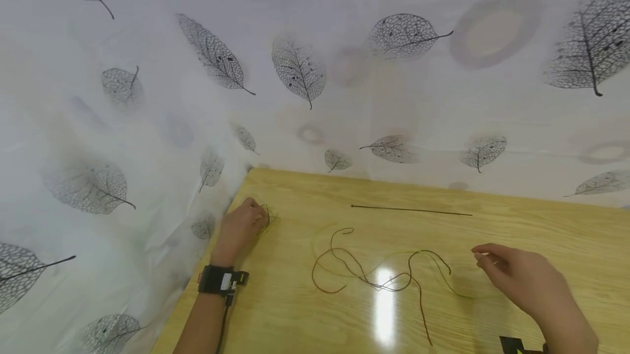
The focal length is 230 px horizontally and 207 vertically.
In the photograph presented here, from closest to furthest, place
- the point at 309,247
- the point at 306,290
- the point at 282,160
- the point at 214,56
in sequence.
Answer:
the point at 214,56 < the point at 306,290 < the point at 309,247 < the point at 282,160

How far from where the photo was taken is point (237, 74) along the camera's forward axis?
0.455m

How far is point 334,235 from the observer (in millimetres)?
585

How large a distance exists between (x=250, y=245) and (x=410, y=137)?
460 millimetres

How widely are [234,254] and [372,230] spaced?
1.072 feet

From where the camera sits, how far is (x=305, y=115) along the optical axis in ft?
1.692

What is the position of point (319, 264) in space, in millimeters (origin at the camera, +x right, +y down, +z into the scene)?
(10, 228, 545)

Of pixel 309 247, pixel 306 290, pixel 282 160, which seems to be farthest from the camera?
pixel 282 160

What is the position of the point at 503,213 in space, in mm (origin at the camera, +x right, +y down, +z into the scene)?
(460, 100, 569)

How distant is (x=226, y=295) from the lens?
447 millimetres

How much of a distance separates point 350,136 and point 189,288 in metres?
0.544

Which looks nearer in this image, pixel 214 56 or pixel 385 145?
pixel 214 56

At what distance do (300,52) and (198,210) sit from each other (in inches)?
16.76

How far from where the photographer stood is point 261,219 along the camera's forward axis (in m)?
0.585

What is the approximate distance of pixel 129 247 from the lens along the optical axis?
1.283 ft

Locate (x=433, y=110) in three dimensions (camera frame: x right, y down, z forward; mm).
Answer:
(221, -139, 435)

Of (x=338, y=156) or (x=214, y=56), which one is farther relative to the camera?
(x=338, y=156)

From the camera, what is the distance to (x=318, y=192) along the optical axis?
66.7cm

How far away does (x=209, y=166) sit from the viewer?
589 millimetres

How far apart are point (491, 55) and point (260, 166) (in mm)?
631

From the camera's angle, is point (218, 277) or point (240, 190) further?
point (240, 190)

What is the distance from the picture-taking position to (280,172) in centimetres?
72.5

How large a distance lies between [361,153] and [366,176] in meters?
0.104
